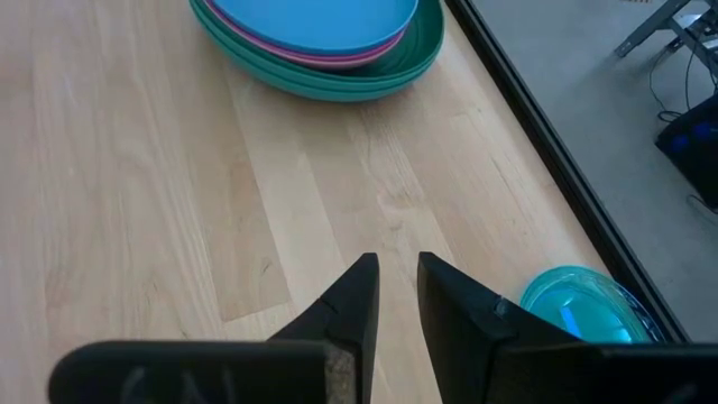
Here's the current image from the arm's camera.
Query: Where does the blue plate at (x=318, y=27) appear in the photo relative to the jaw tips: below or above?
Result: The blue plate at (x=318, y=27) appears above the jaw tips in the photo.
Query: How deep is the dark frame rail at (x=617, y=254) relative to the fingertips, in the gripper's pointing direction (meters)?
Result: Still 0.214m.
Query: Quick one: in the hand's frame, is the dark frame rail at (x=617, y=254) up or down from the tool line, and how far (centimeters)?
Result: It's 11.1cm down.
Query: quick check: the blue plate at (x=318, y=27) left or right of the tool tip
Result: left
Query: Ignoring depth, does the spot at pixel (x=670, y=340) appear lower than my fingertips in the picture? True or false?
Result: True.
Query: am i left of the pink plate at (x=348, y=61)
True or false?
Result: false
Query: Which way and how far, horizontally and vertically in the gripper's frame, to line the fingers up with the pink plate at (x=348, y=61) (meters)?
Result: Move the gripper 0.021m to the left and 0.061m up.
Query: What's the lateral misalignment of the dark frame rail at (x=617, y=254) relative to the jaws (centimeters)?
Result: It comes to 23.6cm to the right.
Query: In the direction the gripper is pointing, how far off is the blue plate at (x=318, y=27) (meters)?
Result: 0.262m ahead.
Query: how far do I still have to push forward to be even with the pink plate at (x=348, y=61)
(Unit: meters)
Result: Something like 0.222m.
